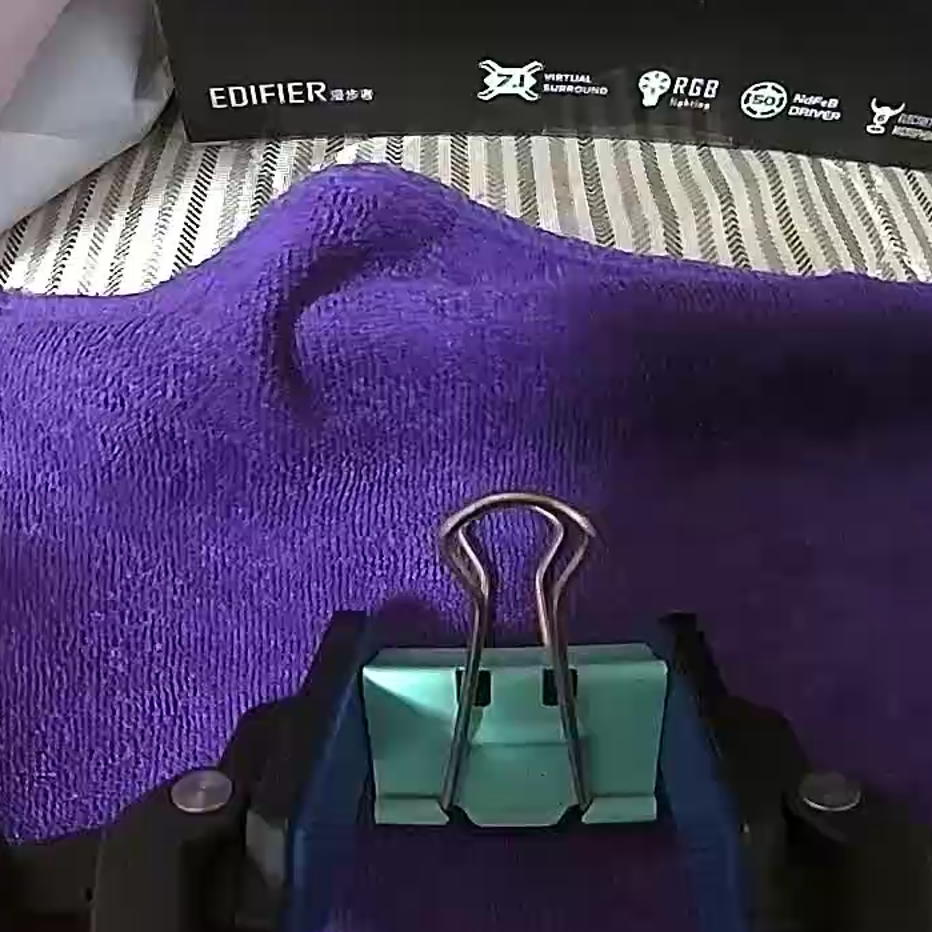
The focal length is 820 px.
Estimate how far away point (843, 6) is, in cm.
15.9
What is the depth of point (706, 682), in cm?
9.6
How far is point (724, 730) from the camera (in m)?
0.085
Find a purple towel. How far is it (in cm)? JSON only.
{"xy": [107, 515], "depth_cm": 11.7}
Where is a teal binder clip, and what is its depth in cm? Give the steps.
Pixel: (543, 732)
Opposite edges: (370, 660), (660, 660)
Apparent span = 660 − 370 = 290 px
Physical span ≈ 3.9 cm
Distance = focal length × physical span ÷ apparent span = 820 × 3.9 ÷ 290 = 11.0 cm
